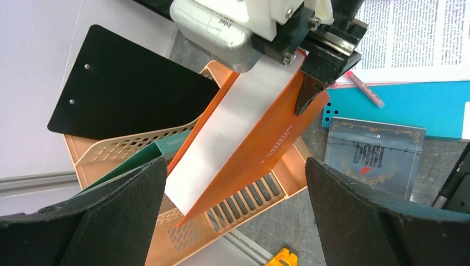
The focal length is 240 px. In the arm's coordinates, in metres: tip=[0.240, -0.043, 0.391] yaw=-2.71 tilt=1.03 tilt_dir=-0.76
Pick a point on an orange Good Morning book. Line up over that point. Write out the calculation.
Orange Good Morning book: pixel (249, 127)
Spot straight below the gripper: (333, 149)
Offset right in the picture ≈ -0.008 m
Offset up in the picture ≈ 0.025 m
Picture right, in the arm's axes = (cos(yaw), sin(yaw)) = (cos(-2.71), sin(-2.71)) = (-0.908, -0.418)
Picture up, in the arm's axes = (-sin(yaw), cos(yaw)) = (0.418, -0.908)
Move = offset right × picture right + offset up × picture up = -0.008 × (-0.908, -0.418) + 0.025 × (0.418, -0.908) = (0.018, -0.019) m
Goal = tip + move = (0.240, -0.043) + (0.018, -0.019) = (0.258, -0.062) m
Distance to move = √(0.018² + (-0.019)²) = 0.026 m
Lined up to begin with (within 0.02 m)? 0.026 ≥ 0.02, so no
